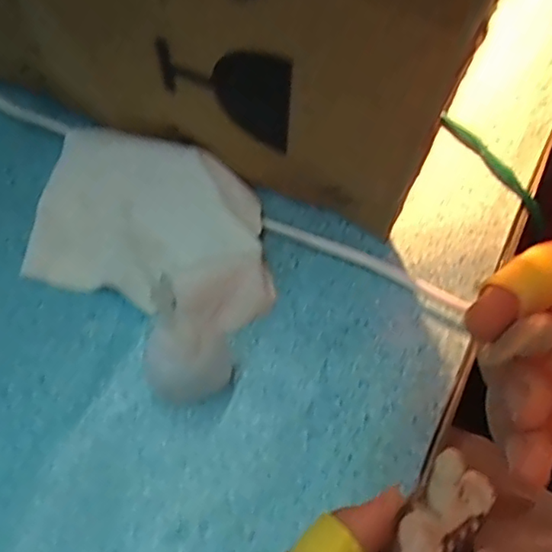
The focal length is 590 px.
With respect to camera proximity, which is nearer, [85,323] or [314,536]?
[314,536]

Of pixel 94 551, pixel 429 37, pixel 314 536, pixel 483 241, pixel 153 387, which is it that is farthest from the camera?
pixel 483 241

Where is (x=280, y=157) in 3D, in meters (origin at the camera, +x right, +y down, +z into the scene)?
(0.002, -0.053, 0.263)

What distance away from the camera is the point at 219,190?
280 mm

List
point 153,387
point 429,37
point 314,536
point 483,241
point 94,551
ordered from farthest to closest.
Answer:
point 483,241 > point 153,387 > point 94,551 > point 429,37 > point 314,536

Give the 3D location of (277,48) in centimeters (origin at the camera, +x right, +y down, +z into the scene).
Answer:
(0.1, -7.9, 20.4)

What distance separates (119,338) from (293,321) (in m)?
0.079

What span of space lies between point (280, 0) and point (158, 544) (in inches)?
7.98

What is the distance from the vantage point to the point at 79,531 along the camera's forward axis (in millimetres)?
232

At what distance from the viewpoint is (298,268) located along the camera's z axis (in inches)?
11.17

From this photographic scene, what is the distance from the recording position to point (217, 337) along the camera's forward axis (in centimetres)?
26.5

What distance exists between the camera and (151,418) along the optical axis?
25.2 cm

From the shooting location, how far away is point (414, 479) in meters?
0.244

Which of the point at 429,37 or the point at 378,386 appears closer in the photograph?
the point at 429,37

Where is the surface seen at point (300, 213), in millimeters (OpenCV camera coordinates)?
(12, -32, 297)

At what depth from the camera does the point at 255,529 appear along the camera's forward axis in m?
0.234

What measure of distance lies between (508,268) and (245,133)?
0.132 metres

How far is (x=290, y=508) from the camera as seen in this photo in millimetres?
238

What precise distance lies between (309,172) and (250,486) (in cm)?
13.7

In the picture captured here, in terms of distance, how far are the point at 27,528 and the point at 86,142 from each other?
0.579 ft

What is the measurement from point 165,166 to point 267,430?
129 millimetres

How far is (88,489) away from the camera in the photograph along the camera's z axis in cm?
23.9

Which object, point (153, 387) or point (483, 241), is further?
point (483, 241)
